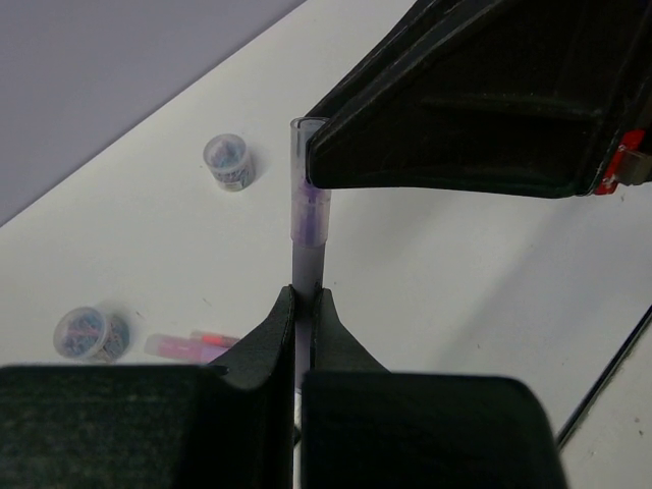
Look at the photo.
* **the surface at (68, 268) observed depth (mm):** 534
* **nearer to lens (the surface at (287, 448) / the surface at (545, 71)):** surface at (287, 448)
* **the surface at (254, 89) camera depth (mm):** 639
